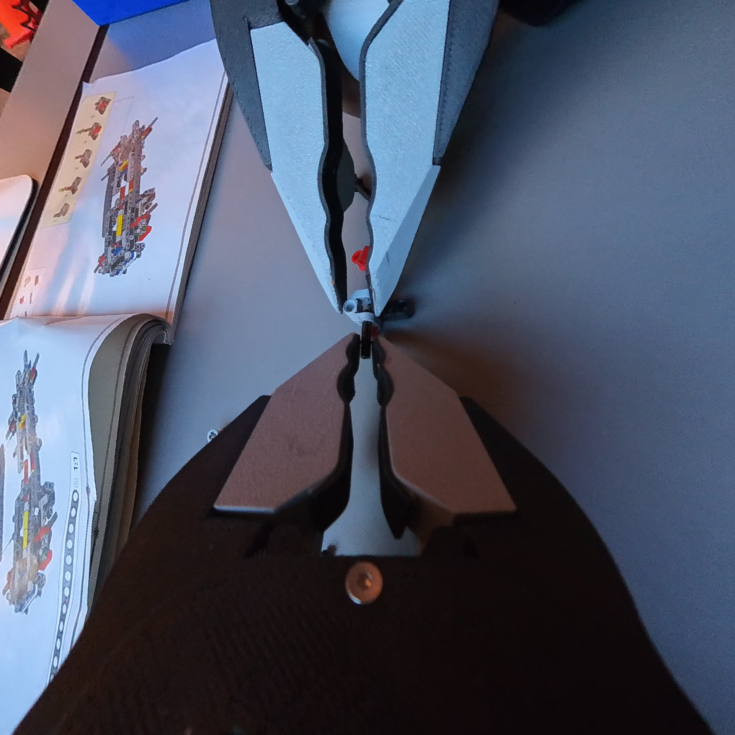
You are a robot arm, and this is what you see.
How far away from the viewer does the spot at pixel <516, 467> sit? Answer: Around 0.074 metres.
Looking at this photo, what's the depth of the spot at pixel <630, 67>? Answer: It's about 0.147 metres away.
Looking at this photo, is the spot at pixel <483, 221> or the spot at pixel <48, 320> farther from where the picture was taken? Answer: The spot at pixel <48, 320>, I'd say.
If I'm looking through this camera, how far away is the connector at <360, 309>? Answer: About 0.148 metres from the camera.
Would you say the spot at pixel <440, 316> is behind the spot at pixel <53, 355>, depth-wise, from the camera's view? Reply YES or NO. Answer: NO
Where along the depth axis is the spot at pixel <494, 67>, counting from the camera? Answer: Estimated at 0.172 metres.
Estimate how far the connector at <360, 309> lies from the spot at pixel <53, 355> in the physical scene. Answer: Somewhere around 0.194 metres.
